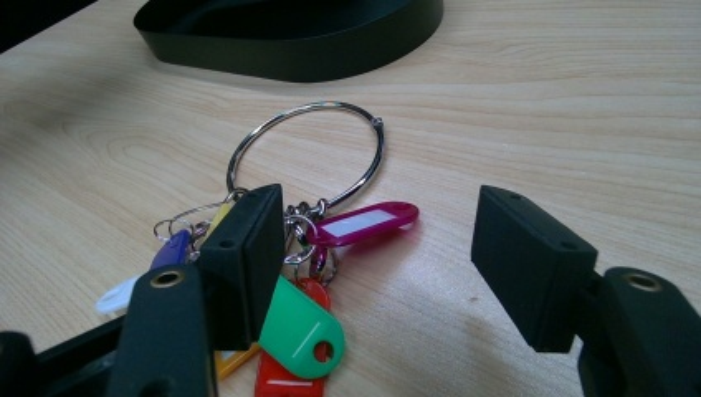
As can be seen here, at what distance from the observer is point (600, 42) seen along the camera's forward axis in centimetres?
19.5

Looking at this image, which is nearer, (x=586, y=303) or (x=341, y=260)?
(x=586, y=303)

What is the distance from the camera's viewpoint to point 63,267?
0.178 m

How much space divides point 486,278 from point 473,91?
5.12 inches

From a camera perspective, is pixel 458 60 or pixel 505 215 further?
pixel 458 60

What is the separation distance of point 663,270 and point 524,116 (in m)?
0.087

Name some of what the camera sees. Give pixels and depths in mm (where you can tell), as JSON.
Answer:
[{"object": "pink tag", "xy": [364, 224], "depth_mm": 133}, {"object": "big metal ring", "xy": [309, 156]}]

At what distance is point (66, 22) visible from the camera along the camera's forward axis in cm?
46.6

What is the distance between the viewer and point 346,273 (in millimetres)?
139

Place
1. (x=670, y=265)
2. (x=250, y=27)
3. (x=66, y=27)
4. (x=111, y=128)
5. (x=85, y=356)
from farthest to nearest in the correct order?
(x=66, y=27), (x=250, y=27), (x=111, y=128), (x=670, y=265), (x=85, y=356)

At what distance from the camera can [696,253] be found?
0.375 feet

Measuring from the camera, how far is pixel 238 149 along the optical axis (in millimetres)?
202

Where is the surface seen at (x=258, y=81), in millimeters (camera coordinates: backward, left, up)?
(-254, 64, 82)

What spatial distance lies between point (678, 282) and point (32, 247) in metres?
0.286

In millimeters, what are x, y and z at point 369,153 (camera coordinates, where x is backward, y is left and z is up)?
(-180, -10, 22)

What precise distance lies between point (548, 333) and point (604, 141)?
0.384 ft

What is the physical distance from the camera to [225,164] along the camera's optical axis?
0.659 ft

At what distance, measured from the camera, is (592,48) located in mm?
193
